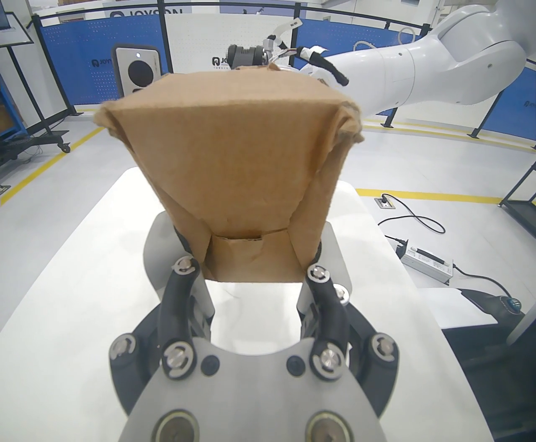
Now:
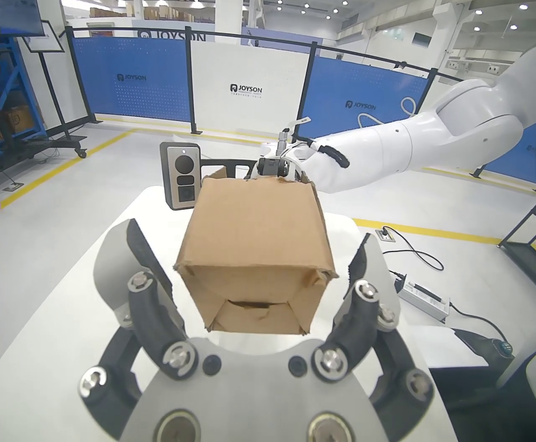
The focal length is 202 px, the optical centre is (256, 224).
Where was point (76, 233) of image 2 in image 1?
[70, 229]
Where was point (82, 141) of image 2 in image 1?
[64, 136]
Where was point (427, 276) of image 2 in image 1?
[429, 240]
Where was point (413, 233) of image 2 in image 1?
[413, 198]
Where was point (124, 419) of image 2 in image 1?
on the gripper
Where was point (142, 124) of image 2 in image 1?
hidden
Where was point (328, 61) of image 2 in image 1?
[316, 23]
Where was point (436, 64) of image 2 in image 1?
[428, 20]
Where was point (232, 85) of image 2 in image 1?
[214, 58]
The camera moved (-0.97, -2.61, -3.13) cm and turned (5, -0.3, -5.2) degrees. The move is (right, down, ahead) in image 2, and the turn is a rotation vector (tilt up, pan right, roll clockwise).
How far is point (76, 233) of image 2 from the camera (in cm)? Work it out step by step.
In image 1: (70, 229)
Lens distortion: too large to triangulate
Depth ≈ 116.5 cm
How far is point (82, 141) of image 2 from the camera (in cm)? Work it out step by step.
In image 1: (64, 136)
Lens distortion: too large to triangulate
Depth ≈ 217.2 cm
